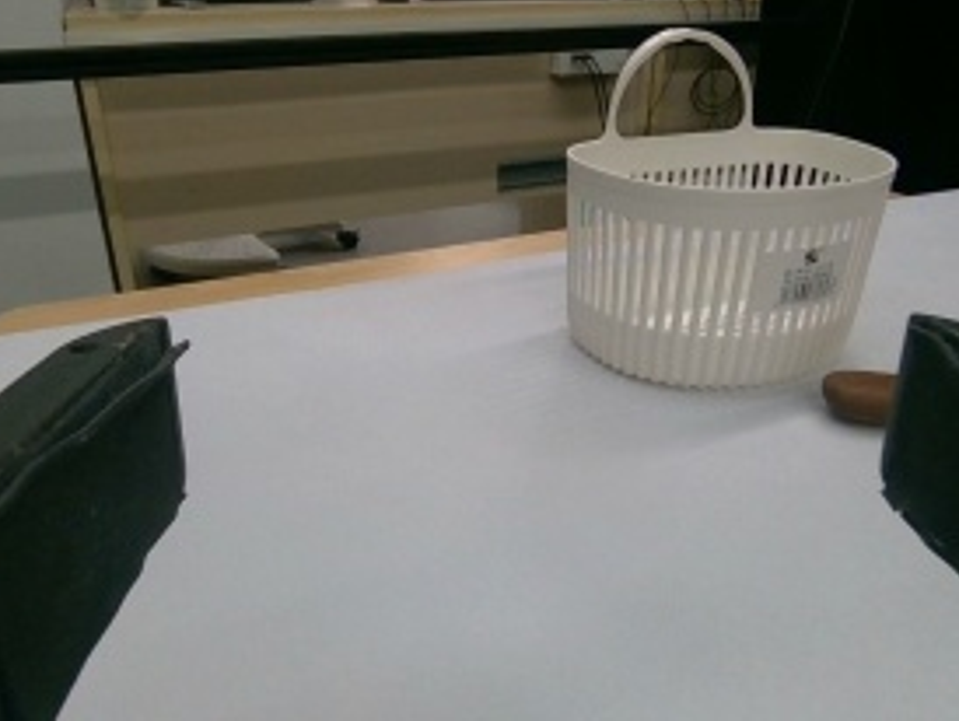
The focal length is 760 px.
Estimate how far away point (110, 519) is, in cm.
7.5
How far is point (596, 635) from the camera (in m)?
0.230
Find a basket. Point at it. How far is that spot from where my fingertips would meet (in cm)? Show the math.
Where the fingertips would meet: at (514, 351), depth ≈ 11.4 cm
Basket: at (722, 222), depth ≈ 32.1 cm
Forward = object depth - fingertip depth = 32.1 - 11.4 = 20.7 cm
Right of the fingertips ≈ 10.6 cm
Down from the fingertips ≈ -4.1 cm
Total distance = sqrt(forward^2 + right^2 + down^2) = sqrt(20.7^2 + 10.6^2 + (-4.1)^2) = 23.6 cm
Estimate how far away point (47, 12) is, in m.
1.205
